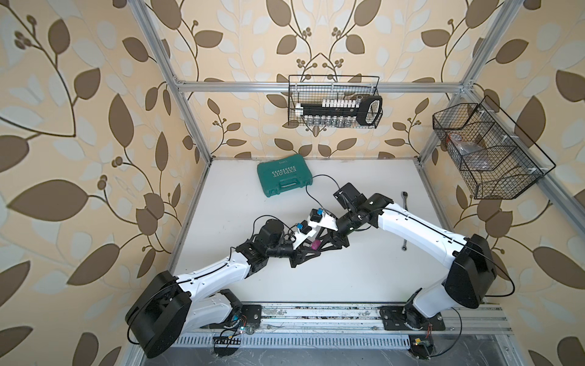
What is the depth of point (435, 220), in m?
0.99
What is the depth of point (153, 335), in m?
0.41
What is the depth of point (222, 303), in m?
0.62
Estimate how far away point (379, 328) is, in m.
0.73
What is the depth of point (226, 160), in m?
1.24
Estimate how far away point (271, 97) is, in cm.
99.6
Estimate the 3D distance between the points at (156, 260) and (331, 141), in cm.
93.4
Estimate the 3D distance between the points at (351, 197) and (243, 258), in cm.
33.9
